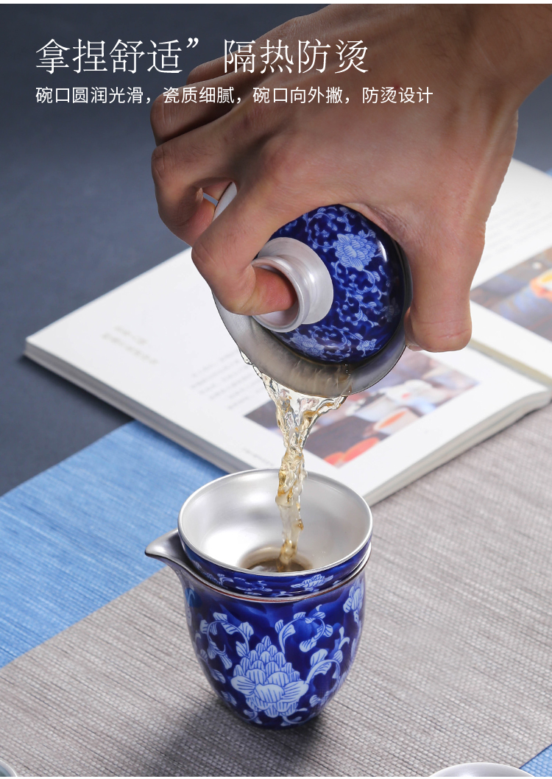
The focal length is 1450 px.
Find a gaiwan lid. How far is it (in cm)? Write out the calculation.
Position in the image: (328, 305)
Edge pixels: (311, 393), (347, 208)
Size in pixels = sqrt((347 - 311)^2 + (393 - 208)^2) = 188 px
True size ≈ 7.5 cm
Depth = focal length * true size / size in pixels = 1450 * 7.5 / 188 = 57.8 cm
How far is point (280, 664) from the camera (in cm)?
60.7
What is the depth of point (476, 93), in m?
0.51
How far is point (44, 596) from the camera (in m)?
0.71
